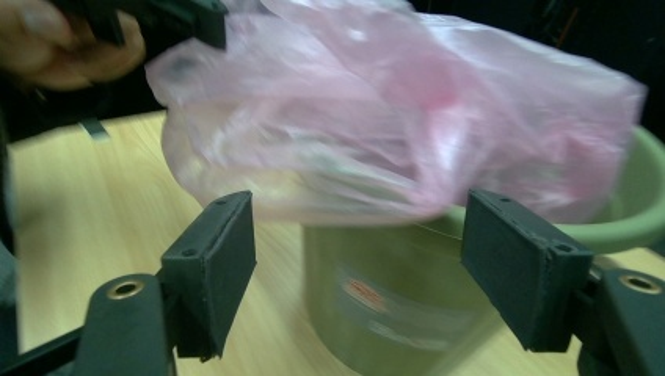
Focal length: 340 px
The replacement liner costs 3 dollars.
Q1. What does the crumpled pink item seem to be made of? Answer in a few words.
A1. Thin, translucent plastic

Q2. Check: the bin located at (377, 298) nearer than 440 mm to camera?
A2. Yep

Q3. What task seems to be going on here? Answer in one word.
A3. Bagging

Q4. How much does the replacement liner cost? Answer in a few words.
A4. 3 dollars

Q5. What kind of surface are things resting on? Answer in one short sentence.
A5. They are on a light wood-grain surface.

